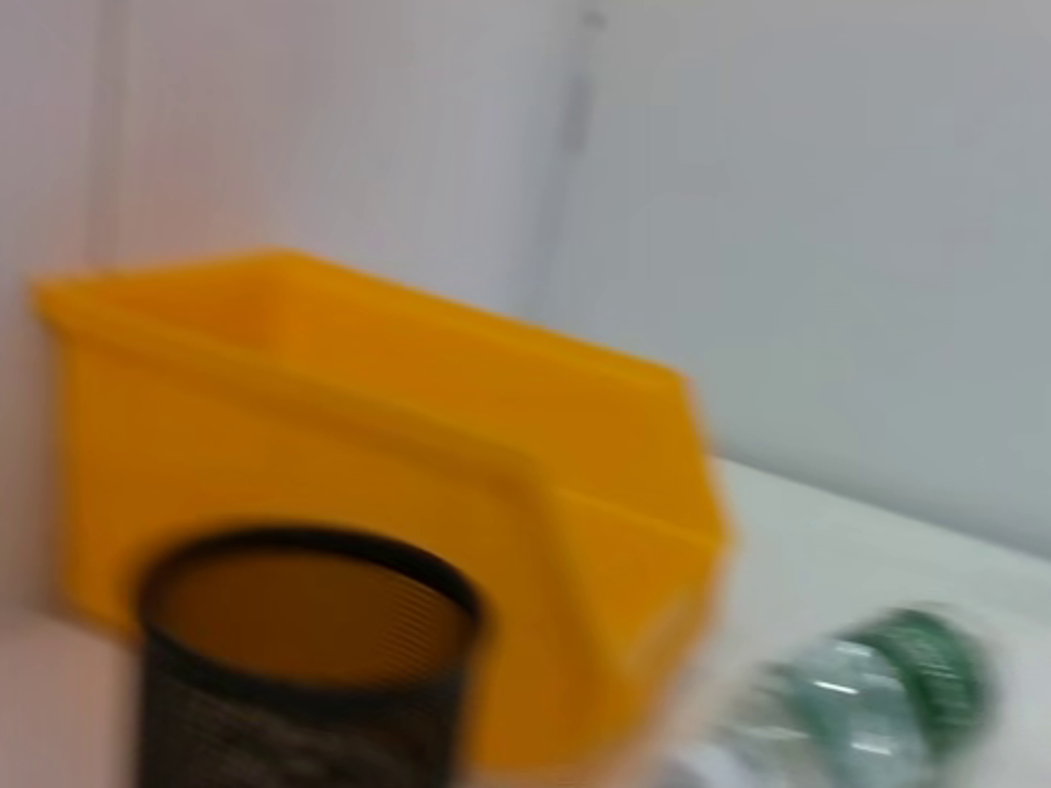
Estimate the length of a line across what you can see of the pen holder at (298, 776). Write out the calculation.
Real size ~ 7.0 cm
Edges: (137, 761), (455, 772)
Size in pixels = sqrt((455 - 137)**2 + (772 - 761)**2) = 318 px
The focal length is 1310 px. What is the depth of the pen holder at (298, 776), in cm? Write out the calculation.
Distance from the camera = focal length * real size / size in pixels = 1310 * 7.0 / 318 = 28.8 cm
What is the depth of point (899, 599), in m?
0.670
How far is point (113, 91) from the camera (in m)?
0.441
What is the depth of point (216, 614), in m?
0.331
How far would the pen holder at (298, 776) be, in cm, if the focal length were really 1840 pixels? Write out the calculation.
Distance from the camera = focal length * real size / size in pixels = 1840 * 7.0 / 318 = 40.5 cm
